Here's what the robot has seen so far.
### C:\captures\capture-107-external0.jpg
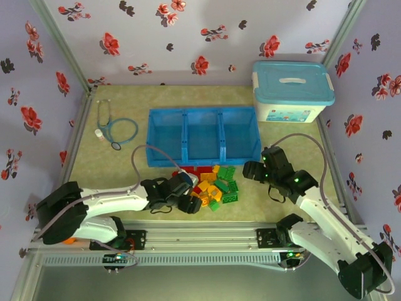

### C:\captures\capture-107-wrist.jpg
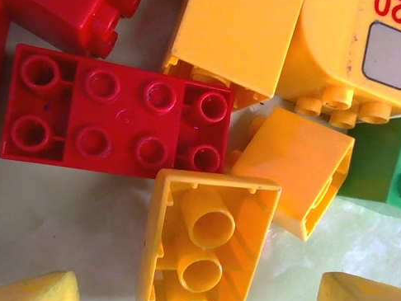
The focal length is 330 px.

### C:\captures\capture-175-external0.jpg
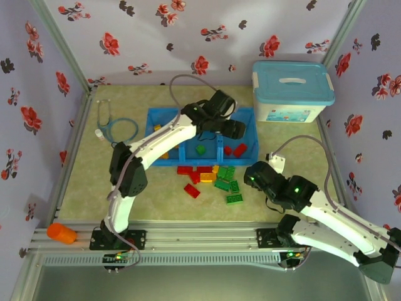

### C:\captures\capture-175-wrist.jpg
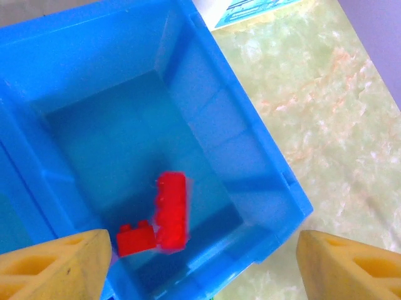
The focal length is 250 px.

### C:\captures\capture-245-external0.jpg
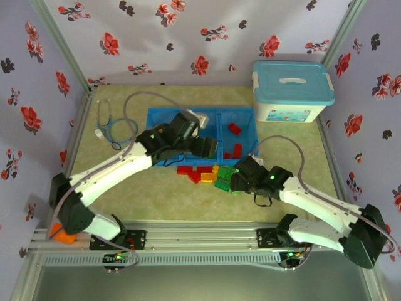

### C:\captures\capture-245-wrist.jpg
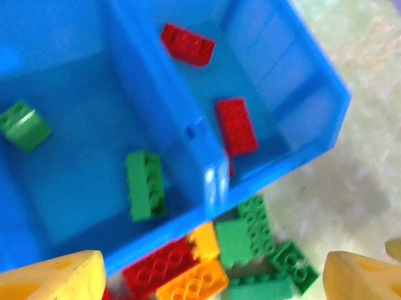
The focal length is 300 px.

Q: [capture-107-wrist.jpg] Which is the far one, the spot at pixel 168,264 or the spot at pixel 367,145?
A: spot at pixel 367,145
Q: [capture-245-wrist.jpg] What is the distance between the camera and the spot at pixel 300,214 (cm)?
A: 34.8
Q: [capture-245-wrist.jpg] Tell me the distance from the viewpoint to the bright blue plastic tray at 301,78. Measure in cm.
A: 30.5
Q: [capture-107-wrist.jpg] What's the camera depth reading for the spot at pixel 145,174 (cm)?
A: 9.4
